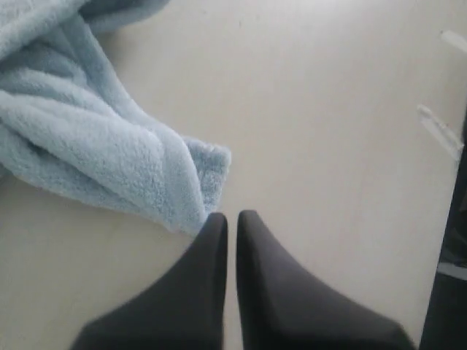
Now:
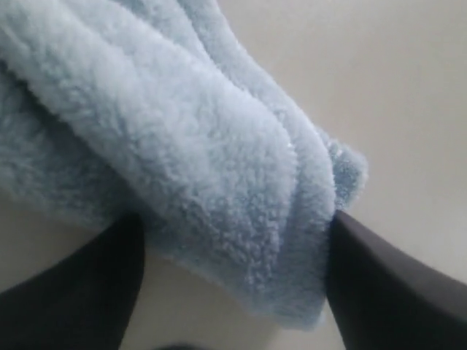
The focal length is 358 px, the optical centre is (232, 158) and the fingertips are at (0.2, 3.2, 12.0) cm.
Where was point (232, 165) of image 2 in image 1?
[121, 150]
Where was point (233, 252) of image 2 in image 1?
[135, 189]
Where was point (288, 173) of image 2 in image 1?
[156, 150]
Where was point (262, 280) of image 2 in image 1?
[160, 202]
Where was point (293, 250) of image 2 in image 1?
[172, 185]
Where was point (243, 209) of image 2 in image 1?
[132, 168]
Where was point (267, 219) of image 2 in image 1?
[148, 171]
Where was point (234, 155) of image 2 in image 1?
[121, 146]
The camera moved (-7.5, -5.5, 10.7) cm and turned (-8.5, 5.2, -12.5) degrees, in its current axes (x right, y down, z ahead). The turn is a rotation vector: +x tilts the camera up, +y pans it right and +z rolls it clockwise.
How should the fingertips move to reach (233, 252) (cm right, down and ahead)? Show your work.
Same point in image 1: (135, 189)
Lens distortion: small
Corrected for the turn = (135, 189) rotated by (8.5, -5.2, 12.5) degrees = (100, 110)
Shift in y = 110 - 252 = -142 px
Pixels from centre = 110 - 158 = -48 px
Depth = (focal length * move down - pixels from centre * move ahead) / shift = (358 * (-5.5) - (-48) * 10.7) / (-142) = (-1969 - (-513.6)) / (-142) = -1455.4 / (-142) = 10.2 cm
Right of the camera = (x - centre x) * depth / focal length = (233 - 232) * 10.2 / 358 = 0.0 cm
Down from the camera = (y - centre y) * depth / focal length = (252 - 158) * 10.2 / 358 = 2.7 cm
From the fingertips = (right, down, depth) - fingertips = (0.0, 2.7, 10.2) - (0.2, 3.2, 12.0) = (-0.2, -0.5, -1.8) cm
Between the fingers? maybe
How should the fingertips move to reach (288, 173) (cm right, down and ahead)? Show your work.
Same point in image 1: (156, 150)
Lens distortion: small
Corrected for the turn = (156, 150) rotated by (8.5, -5.2, 12.5) degrees = (129, 75)
Shift in x = 129 - 288 = -159 px
Pixels from centre = 129 - 232 = -103 px
Depth = (focal length * move right - pixels from centre * move ahead) / shift = (358 * (-7.5) - (-103) * 10.7) / (-159) = (-2685 - (-1102.1)) / (-159) = -1582.9 / (-159) = 10.0 cm
Right of the camera = (x - centre x) * depth / focal length = (288 - 232) * 10.0 / 358 = 1.6 cm
Down from the camera = (y - centre y) * depth / focal length = (173 - 158) * 10.0 / 358 = 0.4 cm
From the fingertips = (right, down, depth) - fingertips = (1.6, 0.4, 10.0) - (0.2, 3.2, 12.0) = (1.4, -2.8, -2.0) cm
Between the fingers? no
